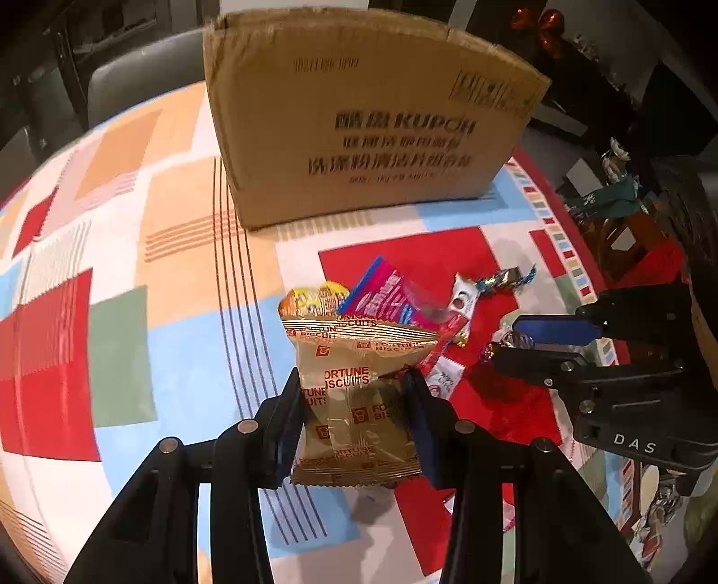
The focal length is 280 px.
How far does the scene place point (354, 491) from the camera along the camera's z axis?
14.9 centimetres

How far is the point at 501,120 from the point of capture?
5.96 inches

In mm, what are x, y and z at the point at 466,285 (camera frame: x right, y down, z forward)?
(87, -16, 204)

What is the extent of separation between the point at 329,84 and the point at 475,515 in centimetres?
17.6

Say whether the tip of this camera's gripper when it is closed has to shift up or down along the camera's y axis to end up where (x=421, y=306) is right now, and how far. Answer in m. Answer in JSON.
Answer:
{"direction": "up", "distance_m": 0.034}

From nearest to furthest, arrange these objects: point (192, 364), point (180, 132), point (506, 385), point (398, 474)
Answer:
point (398, 474) < point (192, 364) < point (506, 385) < point (180, 132)

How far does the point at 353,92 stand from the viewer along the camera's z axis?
0.116 m

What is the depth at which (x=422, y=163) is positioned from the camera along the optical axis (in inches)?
7.27

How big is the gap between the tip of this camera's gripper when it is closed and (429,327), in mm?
63

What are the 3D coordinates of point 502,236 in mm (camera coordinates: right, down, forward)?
(149, -70, 246)

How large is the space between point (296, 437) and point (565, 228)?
37.8 centimetres

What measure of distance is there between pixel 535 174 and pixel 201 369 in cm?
45.2

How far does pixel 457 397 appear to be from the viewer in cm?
18.1

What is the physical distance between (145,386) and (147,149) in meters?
0.289

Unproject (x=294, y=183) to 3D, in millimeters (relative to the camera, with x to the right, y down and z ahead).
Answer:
(-41, -82, 169)

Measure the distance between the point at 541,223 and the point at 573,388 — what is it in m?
0.262

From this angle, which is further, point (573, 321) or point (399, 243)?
point (399, 243)

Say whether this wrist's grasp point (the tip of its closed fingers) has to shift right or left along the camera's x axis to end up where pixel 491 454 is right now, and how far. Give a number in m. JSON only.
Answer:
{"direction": "right", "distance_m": 0.039}

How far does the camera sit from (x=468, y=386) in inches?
7.30

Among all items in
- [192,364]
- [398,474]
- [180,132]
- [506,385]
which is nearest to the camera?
[398,474]

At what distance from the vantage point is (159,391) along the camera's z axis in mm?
150

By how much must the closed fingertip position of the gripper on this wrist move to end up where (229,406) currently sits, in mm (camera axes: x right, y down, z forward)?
(-82, 31, 26)

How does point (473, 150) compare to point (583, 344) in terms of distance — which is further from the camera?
point (473, 150)

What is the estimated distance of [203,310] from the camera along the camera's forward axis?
0.580 ft

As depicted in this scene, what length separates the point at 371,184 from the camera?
195 mm

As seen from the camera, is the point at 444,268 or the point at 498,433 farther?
the point at 444,268

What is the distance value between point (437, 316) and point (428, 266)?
2.21 inches
